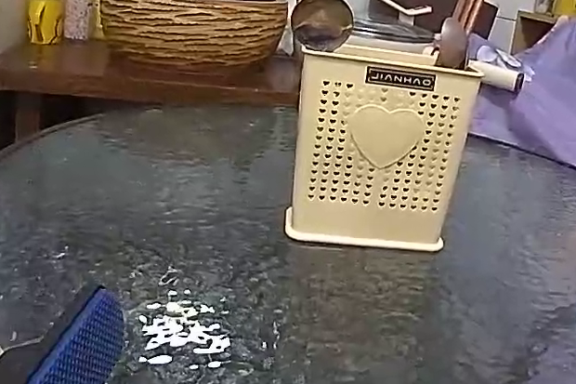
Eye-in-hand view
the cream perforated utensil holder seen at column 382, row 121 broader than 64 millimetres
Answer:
Yep
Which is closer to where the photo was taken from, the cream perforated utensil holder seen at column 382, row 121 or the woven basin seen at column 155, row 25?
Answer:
The cream perforated utensil holder
